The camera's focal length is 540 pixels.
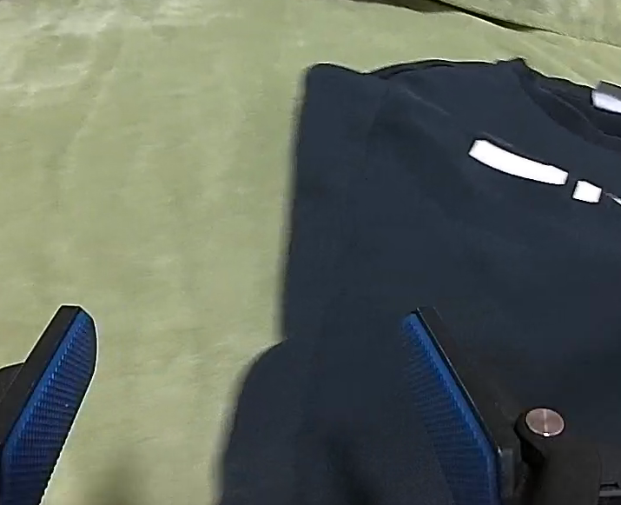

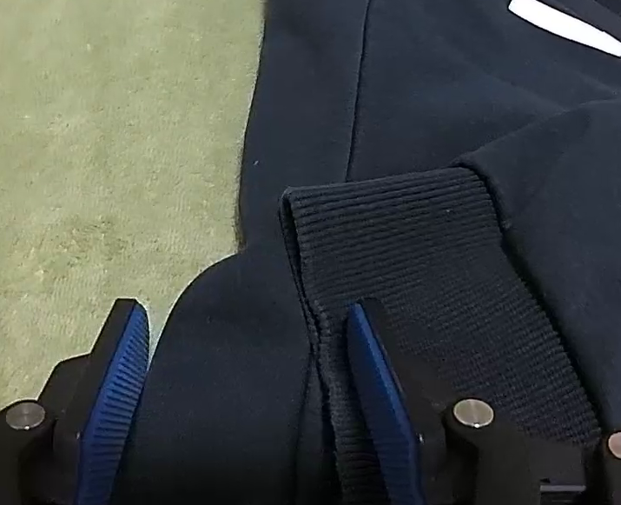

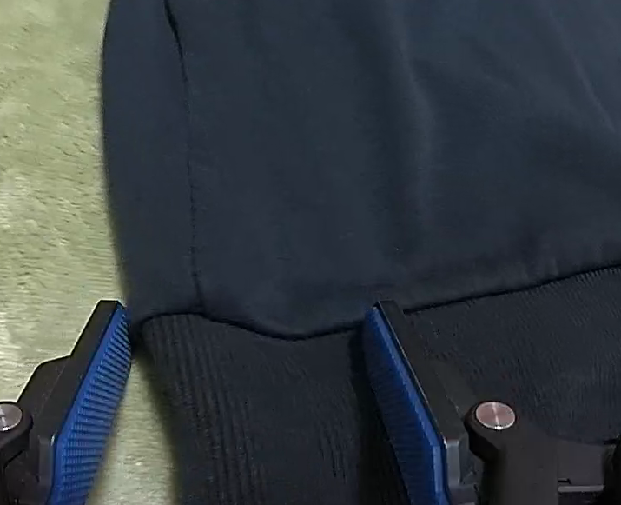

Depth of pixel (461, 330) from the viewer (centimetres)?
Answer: 13.5 centimetres
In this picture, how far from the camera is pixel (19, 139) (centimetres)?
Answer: 14.0 centimetres
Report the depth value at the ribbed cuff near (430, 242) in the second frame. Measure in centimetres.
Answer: 12.8 centimetres
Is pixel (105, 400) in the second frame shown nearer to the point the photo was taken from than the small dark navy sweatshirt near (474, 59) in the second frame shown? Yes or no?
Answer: yes
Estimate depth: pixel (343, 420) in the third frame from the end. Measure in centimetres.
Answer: 21.1 centimetres
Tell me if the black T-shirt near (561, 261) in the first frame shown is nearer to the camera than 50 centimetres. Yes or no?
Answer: yes
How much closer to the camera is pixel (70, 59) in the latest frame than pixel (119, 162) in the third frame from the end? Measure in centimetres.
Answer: 15.1 centimetres
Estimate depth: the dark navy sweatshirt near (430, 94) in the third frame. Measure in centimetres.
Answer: 17.6 centimetres
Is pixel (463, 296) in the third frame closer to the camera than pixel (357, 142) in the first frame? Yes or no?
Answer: yes
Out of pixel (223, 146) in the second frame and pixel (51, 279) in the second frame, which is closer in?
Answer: pixel (51, 279) in the second frame
